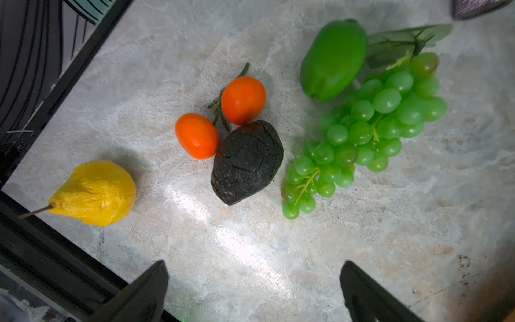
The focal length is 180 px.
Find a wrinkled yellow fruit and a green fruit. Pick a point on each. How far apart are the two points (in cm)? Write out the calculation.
Wrinkled yellow fruit: at (94, 192), depth: about 15.0 cm
Green fruit: at (334, 58), depth: about 14.7 cm
Difference across the image: about 22.3 cm
Depth difference = 15.0 - 14.7 = 0.3 cm
Straight-line distance = sqrt(difference across the image^2 + depth difference^2) = sqrt(22.3^2 + 0.3^2) = 22.3 cm
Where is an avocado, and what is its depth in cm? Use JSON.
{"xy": [247, 161], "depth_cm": 14.6}
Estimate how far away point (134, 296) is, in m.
0.07
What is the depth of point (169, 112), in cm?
19.0
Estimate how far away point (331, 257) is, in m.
0.22
